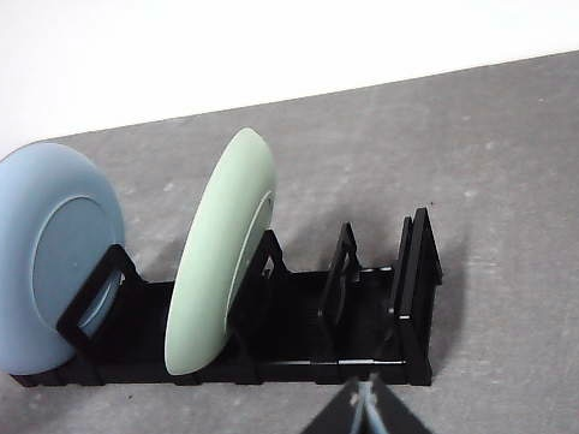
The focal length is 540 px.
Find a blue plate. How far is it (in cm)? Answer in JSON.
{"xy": [45, 209], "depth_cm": 41.8}
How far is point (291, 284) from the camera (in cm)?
50.6
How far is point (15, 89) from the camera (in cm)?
90.8
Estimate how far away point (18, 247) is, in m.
0.398
